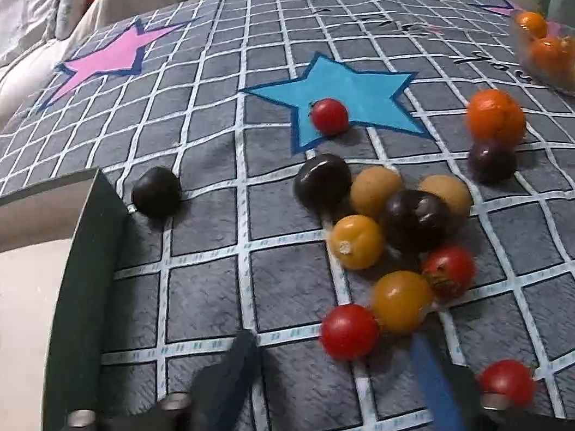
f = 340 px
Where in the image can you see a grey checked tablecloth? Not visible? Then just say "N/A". column 233, row 291
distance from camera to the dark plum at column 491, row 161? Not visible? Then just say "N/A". 15.6 centimetres
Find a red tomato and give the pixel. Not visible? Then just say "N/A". column 349, row 332
